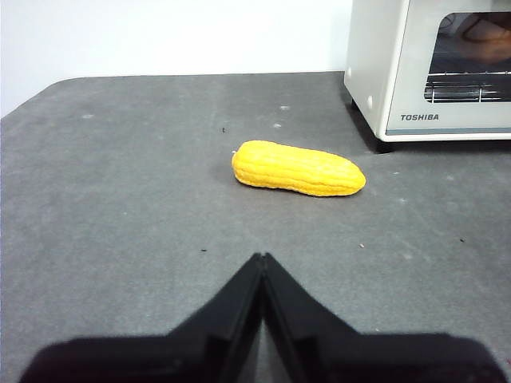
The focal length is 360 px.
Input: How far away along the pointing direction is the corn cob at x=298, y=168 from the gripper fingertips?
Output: roughly 233 millimeters
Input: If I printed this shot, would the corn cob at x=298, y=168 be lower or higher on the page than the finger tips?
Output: higher
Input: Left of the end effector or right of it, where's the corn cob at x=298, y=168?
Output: right
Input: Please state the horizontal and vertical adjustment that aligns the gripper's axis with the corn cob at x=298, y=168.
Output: right: 35 millimeters; down: 31 millimeters
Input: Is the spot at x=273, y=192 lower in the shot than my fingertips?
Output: no
